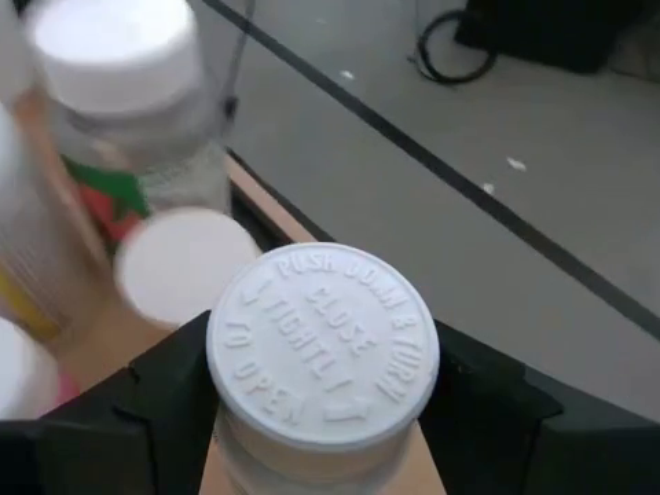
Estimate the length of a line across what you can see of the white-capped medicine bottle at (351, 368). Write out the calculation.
Real span ≈ 3.9 cm
Edge pixels: (209, 368), (437, 368)
Span in pixels = 437 − 209 = 228 px
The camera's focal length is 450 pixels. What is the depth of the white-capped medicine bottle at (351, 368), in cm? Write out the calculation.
Distance = focal length × real span ÷ span in pixels = 450 × 3.9 ÷ 228 = 7.7 cm
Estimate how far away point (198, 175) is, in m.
0.16
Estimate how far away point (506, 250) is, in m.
1.26
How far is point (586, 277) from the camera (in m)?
1.22
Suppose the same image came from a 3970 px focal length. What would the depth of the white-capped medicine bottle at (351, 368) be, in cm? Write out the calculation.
Distance = focal length × real span ÷ span in pixels = 3970 × 3.9 ÷ 228 = 67.9 cm
